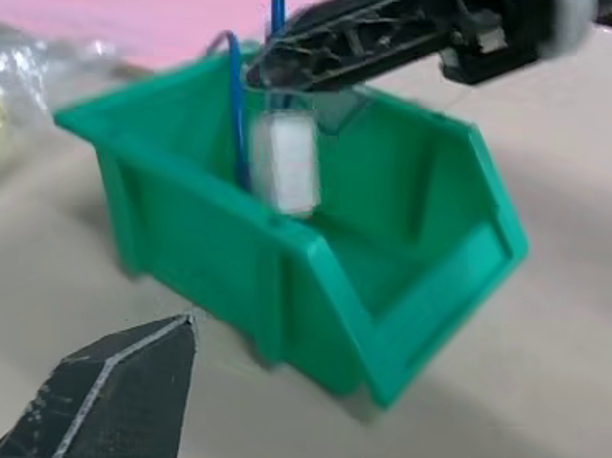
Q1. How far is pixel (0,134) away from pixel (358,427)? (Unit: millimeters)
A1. Around 272 mm

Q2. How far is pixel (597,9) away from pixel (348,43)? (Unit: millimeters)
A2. Around 81 mm

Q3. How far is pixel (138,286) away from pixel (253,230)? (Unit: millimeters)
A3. Around 119 mm

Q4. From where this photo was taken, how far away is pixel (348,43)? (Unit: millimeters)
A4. Around 219 mm

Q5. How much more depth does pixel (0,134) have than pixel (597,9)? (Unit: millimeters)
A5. Around 184 mm

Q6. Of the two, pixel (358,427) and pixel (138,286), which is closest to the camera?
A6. Pixel (358,427)

